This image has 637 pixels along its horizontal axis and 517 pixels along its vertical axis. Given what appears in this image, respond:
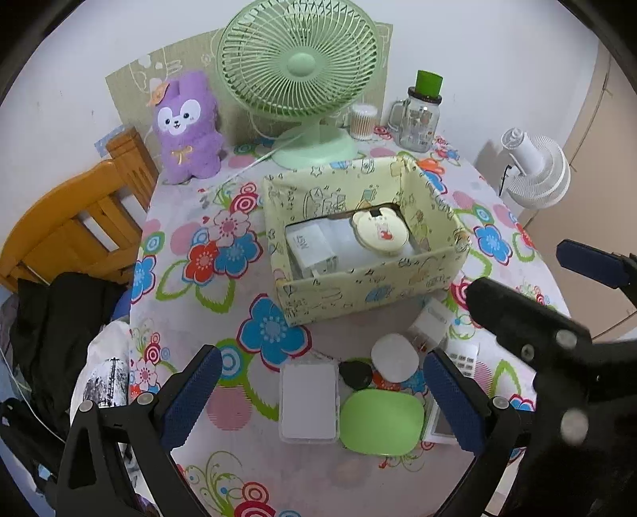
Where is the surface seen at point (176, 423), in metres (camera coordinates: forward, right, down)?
(0.063, -0.050, 0.050)

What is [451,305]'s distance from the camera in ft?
0.945

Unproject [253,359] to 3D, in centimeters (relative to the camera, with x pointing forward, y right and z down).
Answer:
(25.9, -7.7, 9.3)

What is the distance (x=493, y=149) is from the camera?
0.662 m

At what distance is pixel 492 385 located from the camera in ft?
0.762

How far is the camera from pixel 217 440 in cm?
21.0

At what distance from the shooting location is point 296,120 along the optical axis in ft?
1.049

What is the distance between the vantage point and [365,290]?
0.226 meters

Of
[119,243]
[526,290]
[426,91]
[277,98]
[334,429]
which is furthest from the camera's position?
[119,243]

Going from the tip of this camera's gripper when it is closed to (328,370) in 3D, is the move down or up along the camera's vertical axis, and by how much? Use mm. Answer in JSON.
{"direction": "down", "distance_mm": 56}

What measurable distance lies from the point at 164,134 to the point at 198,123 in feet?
0.240

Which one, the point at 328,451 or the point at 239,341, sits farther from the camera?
the point at 239,341

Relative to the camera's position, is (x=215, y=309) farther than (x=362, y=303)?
Yes

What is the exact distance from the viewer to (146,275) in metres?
0.313

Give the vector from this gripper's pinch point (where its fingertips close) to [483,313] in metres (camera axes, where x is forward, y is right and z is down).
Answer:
(-0.055, 0.060, -0.022)

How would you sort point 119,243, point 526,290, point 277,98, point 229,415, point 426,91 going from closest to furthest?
point 229,415, point 277,98, point 526,290, point 426,91, point 119,243

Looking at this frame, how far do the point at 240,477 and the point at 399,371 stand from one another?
0.214 m

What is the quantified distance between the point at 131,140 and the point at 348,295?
0.510 meters

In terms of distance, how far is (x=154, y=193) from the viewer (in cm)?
40.9

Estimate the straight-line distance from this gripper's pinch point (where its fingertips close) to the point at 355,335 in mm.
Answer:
151

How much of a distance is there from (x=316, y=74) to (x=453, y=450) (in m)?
0.480

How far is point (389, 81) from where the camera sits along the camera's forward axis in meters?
0.423

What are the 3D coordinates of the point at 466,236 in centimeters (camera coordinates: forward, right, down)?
(21.8, 15.0, -4.3)

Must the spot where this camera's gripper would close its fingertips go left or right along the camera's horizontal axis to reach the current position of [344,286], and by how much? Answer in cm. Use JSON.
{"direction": "right", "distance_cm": 2.0}

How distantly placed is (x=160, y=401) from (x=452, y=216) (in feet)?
0.930

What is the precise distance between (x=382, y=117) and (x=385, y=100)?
0.049 metres

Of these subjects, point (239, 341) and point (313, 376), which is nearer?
point (313, 376)
